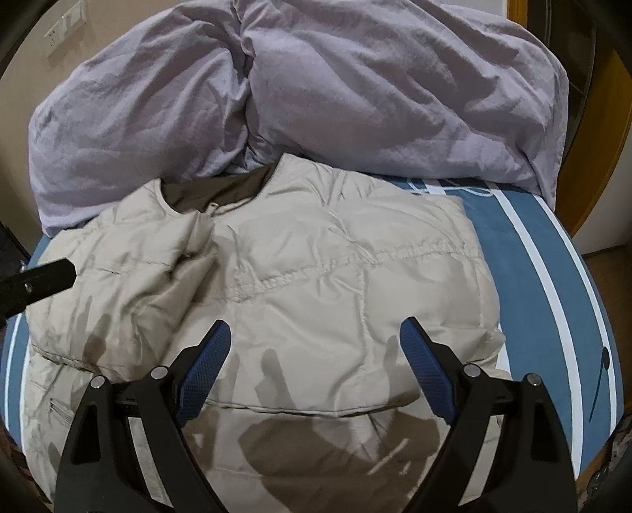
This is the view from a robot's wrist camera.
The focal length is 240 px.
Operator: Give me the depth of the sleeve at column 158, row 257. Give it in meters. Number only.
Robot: 0.157
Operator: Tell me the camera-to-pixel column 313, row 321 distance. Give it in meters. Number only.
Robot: 0.155
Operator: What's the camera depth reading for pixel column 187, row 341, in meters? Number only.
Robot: 0.159
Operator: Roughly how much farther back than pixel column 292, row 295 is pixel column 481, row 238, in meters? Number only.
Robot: 0.083
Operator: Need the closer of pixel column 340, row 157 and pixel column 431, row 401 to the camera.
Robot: pixel column 431, row 401
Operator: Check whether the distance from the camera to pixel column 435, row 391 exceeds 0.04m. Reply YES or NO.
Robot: YES.
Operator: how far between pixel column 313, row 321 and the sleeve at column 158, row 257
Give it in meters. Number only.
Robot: 0.124
